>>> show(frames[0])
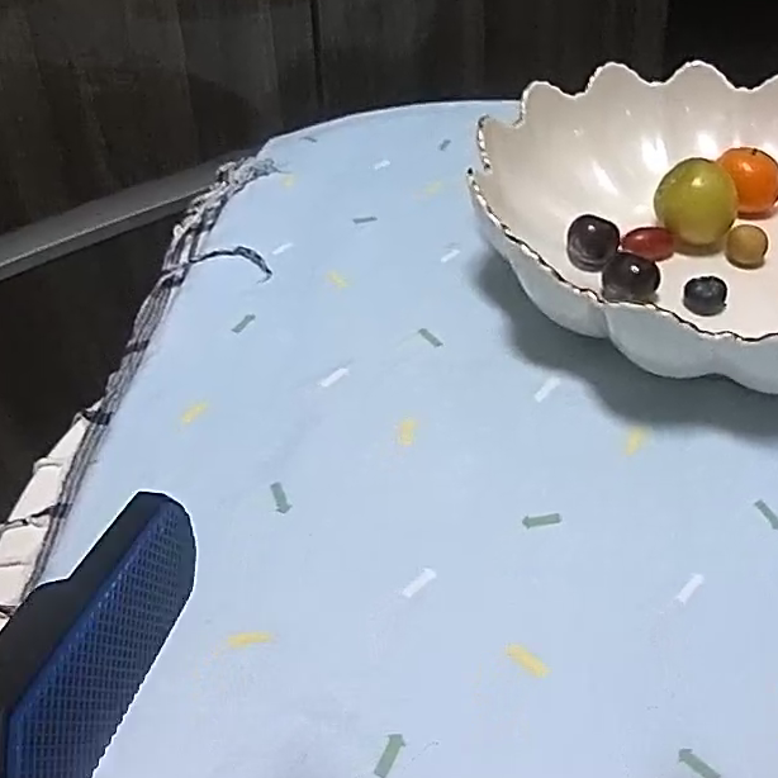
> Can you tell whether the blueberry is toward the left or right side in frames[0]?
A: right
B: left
A: right
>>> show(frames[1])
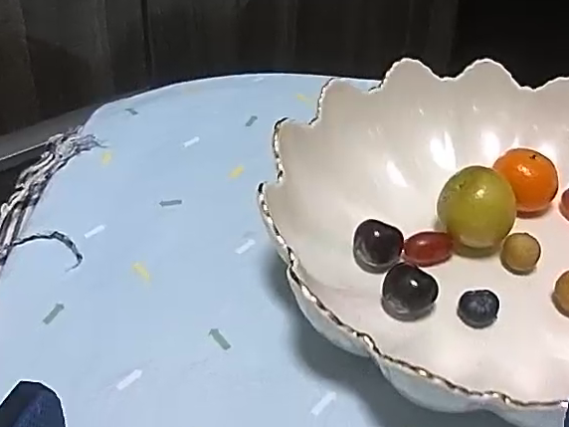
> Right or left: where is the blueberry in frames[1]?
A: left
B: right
B: right
